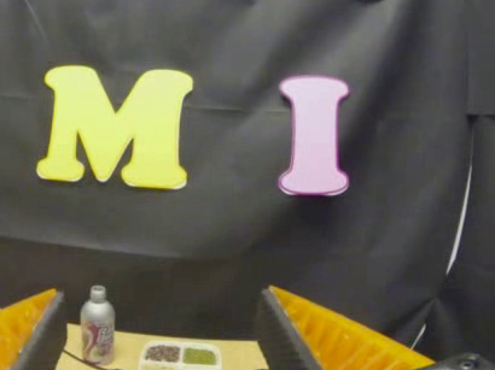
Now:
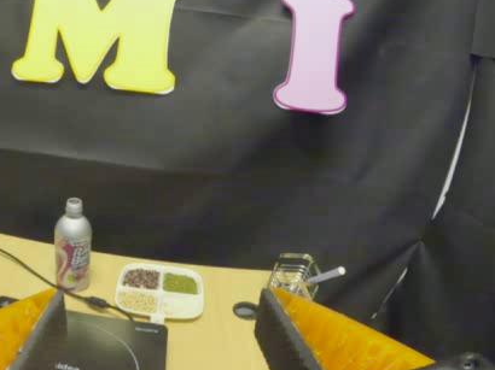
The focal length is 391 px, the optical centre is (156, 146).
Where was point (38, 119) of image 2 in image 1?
[62, 214]
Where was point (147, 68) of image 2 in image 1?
[161, 165]
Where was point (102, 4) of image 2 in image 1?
[116, 106]
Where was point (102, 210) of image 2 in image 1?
[124, 296]
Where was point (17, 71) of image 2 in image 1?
[41, 171]
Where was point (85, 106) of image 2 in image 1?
[105, 202]
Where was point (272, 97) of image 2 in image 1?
[278, 184]
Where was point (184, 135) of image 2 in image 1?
[198, 225]
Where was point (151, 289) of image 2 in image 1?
[172, 362]
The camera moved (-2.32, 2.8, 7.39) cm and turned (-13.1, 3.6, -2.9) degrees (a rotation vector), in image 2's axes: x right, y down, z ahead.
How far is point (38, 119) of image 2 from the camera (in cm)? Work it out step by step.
Same point in image 1: (62, 214)
Lens distortion: too large to triangulate
Depth ~ 85.3 cm
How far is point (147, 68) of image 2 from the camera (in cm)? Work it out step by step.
Same point in image 1: (161, 165)
Lens distortion: too large to triangulate
Depth ~ 82.8 cm
